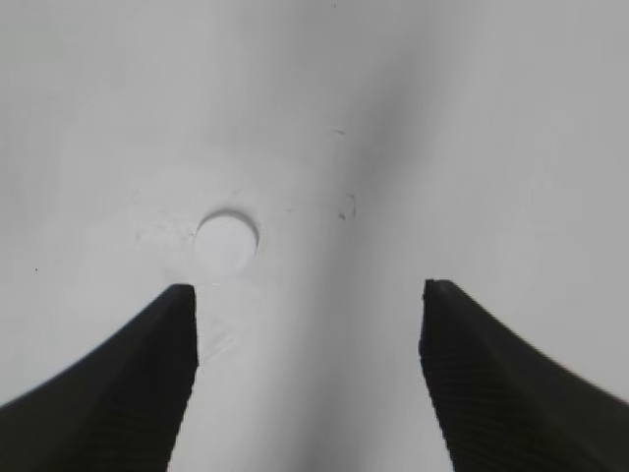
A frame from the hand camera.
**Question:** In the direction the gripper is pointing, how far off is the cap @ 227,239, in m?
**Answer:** 0.175

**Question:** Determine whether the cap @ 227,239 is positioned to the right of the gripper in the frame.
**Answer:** no

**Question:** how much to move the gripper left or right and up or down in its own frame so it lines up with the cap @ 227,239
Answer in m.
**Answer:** left by 0.051; down by 0.066

